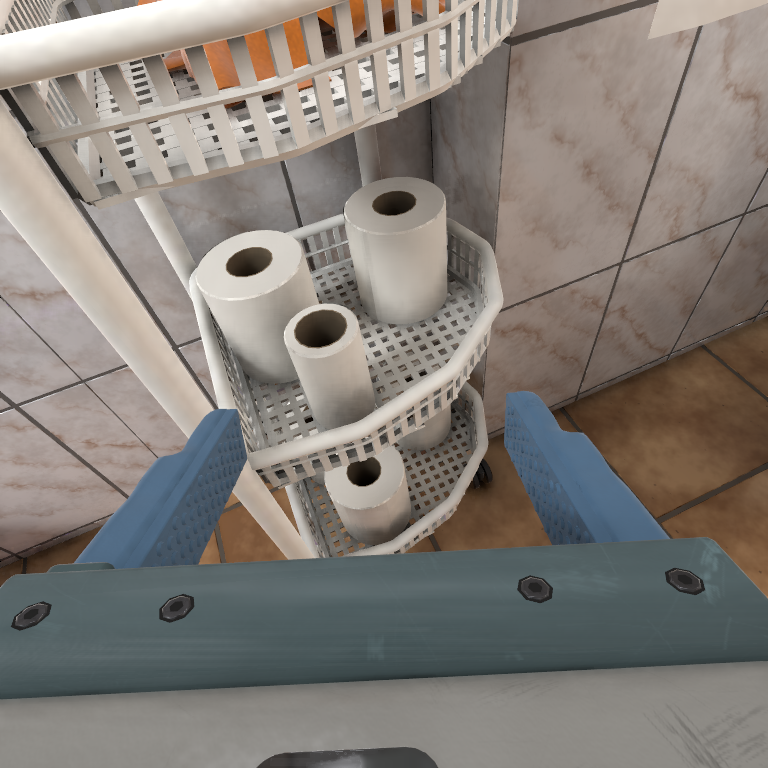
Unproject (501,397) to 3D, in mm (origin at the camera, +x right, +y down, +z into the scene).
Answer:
(191, 22, 778)

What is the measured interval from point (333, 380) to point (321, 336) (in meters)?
0.05

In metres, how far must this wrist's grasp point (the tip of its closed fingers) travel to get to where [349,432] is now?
0.21

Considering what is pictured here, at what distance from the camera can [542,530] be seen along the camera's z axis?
2.479ft

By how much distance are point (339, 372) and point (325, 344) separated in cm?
5.2

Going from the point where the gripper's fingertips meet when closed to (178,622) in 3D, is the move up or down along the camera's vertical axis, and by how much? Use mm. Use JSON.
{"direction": "down", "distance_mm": 18}

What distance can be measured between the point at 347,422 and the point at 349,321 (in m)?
0.10

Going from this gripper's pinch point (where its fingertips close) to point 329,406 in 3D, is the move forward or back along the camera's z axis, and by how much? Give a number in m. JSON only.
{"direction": "forward", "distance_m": 0.246}

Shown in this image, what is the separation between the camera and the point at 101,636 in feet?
0.21

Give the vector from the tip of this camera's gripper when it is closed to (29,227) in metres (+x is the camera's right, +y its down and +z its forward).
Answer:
(-0.133, -0.075, 0.022)

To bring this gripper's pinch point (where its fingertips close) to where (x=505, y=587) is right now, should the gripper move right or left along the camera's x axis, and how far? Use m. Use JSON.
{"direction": "right", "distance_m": 0.021}

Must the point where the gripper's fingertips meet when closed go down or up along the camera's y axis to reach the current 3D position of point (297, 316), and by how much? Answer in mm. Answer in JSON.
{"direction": "up", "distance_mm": 69}

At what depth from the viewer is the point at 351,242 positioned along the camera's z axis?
465 millimetres

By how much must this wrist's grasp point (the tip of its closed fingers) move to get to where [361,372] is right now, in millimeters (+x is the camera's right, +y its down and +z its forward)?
(-15, -24, 235)

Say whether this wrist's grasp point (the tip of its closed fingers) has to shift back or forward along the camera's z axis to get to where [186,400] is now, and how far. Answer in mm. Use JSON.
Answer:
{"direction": "forward", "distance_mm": 117}

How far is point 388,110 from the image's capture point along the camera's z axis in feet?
0.74

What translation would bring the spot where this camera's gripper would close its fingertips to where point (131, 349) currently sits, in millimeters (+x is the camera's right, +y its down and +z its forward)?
(-123, -32, 77)

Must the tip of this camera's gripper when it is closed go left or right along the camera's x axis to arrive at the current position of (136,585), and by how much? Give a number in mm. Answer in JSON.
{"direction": "left", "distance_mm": 34}

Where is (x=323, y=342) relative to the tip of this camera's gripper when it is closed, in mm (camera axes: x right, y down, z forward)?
(-49, -51, 254)

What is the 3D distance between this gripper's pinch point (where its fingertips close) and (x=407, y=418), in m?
0.28
